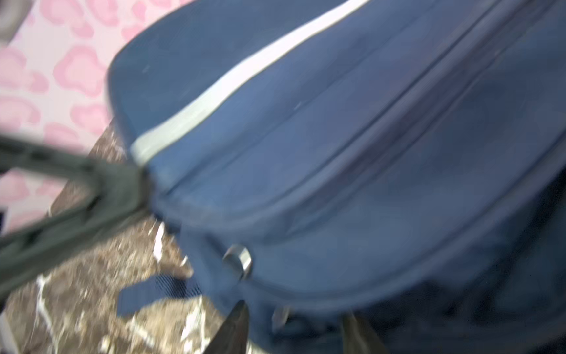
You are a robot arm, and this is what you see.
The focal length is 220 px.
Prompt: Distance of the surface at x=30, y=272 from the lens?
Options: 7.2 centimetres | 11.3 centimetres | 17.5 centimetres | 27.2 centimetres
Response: 7.2 centimetres

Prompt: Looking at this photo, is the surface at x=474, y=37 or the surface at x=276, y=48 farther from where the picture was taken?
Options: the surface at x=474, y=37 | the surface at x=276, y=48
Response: the surface at x=276, y=48

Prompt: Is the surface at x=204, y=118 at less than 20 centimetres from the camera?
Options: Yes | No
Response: Yes

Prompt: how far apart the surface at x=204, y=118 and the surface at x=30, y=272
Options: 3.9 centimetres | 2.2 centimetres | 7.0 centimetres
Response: 7.0 centimetres

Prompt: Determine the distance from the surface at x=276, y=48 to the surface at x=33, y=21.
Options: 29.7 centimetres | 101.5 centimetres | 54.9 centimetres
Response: 54.9 centimetres

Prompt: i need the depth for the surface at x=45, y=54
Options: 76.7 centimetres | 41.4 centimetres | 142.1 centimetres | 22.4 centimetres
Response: 41.4 centimetres

